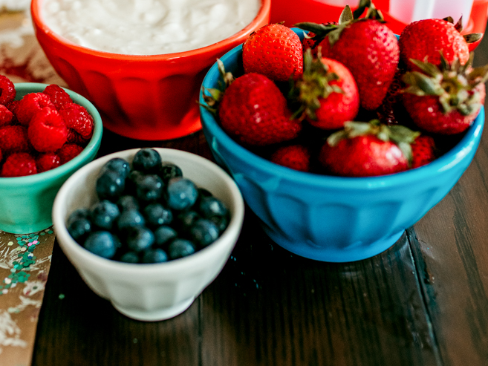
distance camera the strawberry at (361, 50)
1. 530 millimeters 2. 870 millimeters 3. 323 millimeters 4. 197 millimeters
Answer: 1
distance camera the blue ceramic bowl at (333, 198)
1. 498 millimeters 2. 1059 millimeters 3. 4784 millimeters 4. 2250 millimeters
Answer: 1
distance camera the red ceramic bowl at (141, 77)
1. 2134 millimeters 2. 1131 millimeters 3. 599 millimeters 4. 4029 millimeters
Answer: 3
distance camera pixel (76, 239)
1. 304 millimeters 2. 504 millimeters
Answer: 2
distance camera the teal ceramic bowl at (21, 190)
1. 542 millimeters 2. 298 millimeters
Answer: 1
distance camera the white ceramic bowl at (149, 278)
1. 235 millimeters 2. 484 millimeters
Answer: 2
